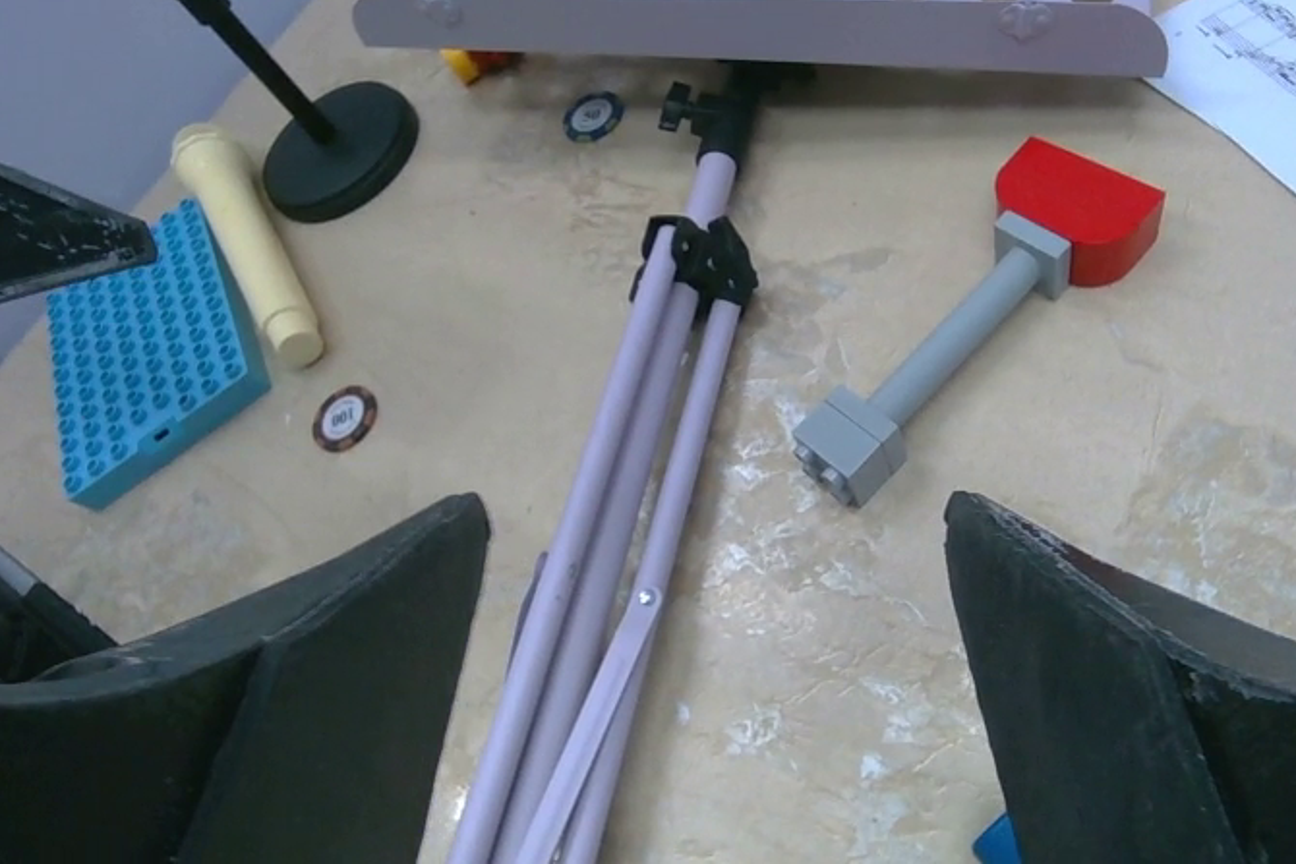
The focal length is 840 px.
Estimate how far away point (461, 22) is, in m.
0.423
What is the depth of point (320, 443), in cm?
45.7
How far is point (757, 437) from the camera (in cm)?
37.8
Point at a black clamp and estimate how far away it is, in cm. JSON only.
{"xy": [706, 246], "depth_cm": 37.7}
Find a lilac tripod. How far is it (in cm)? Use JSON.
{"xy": [563, 718], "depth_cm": 30.8}
